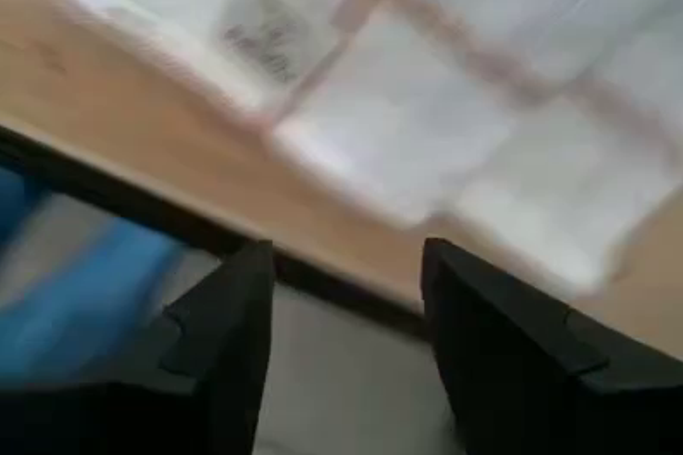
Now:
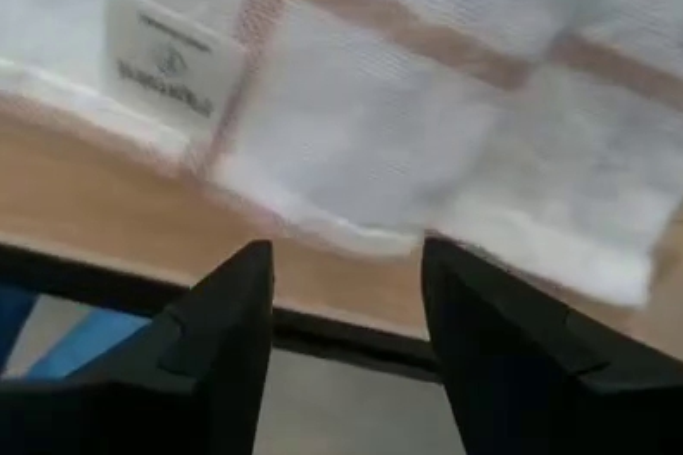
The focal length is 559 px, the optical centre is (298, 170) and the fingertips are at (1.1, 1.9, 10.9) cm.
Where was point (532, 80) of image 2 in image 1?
[551, 103]
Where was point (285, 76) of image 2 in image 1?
[361, 64]
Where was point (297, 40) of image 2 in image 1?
[377, 39]
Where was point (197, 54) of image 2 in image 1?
[297, 34]
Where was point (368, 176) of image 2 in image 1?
[405, 155]
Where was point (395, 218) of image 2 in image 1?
[419, 191]
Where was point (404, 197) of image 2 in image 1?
[430, 177]
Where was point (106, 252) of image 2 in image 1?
[160, 178]
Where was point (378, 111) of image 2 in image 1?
[426, 106]
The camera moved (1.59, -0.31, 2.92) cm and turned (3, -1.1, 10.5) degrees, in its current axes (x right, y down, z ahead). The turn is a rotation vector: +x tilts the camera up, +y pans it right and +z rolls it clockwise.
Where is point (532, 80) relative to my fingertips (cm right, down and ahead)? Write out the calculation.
In image 1: (551, 103)
Lens distortion: small
Corrected for the turn = (551, 103) rotated by (-3, 1.1, -10.5) degrees = (548, 86)
Parallax in x = 548 - 532 = 16 px
Pixels from centre = 548 - 298 = 250 px
Depth = (focal length * move right - pixels from centre * move ahead) / parallax = (559 * 1.59 - 250 * 2.92) / 16 = (888.81 - 730) / 16 = 158.81 / 16 = 9.9 cm
Right of the camera = (x - centre x) * depth / focal length = (532 - 298) * 9.9 / 559 = 4.1 cm
Down from the camera = (y - centre y) * depth / focal length = (80 - 170) * 9.9 / 559 = -1.6 cm
From the fingertips = (right, down, depth) - fingertips = (4.1, -1.6, 9.9) - (1.1, 1.9, 10.9) = (3.0, -3.5, -1.0) cm
Between the fingers? no
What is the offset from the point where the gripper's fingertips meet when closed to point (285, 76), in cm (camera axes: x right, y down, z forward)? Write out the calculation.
In image 1: (361, 64)
Lens distortion: small
Corrected for the turn = (361, 64) rotated by (-3, 1.1, -10.5) degrees = (354, 83)
Parallax in x = 354 - 285 = 69 px
Pixels from centre = 354 - 298 = 56 px
Depth = (focal length * move right - pixels from centre * move ahead) / parallax = (559 * 1.59 - 56 * 2.92) / 69 = (888.81 - 163.52) / 69 = 725.29 / 69 = 10.5 cm
Right of the camera = (x - centre x) * depth / focal length = (285 - 298) * 10.5 / 559 = -0.2 cm
Down from the camera = (y - centre y) * depth / focal length = (76 - 170) * 10.5 / 559 = -1.8 cm
From the fingertips = (right, down, depth) - fingertips = (-0.2, -1.8, 10.5) - (1.1, 1.9, 10.9) = (-1.3, -3.7, -0.4) cm
Between the fingers? no
